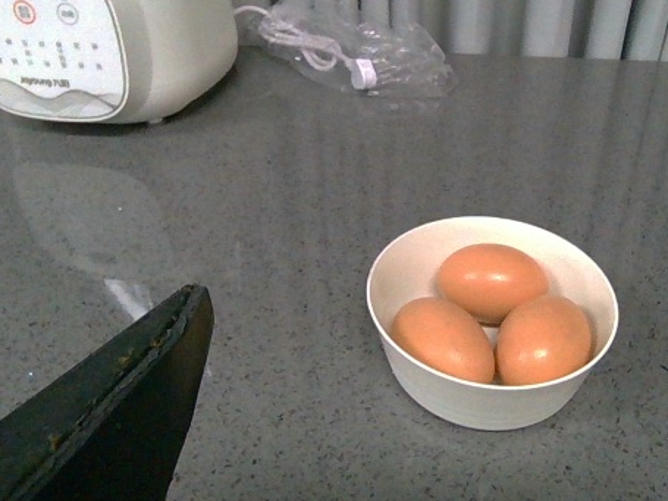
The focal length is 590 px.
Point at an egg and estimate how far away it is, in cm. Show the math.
Position in the image: (430, 326)
Edges: (397, 313), (494, 361)
Size in the image = √((494 − 397)² + (361 − 313)²) = 108 px
Actual size ≈ 5.0 cm
Depth = focal length × actual size / size in the image = 590 × 5.0 / 108 = 27.3 cm
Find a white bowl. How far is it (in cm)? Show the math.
Position in the image: (405, 268)
Edges: (391, 243), (579, 387)
Size in the image = √((579 − 391)² + (387 − 243)²) = 237 px
Actual size ≈ 11.3 cm
Depth = focal length × actual size / size in the image = 590 × 11.3 / 237 = 28.1 cm
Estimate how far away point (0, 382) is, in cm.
28.5
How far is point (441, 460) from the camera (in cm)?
25.1
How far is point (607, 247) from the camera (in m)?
0.383
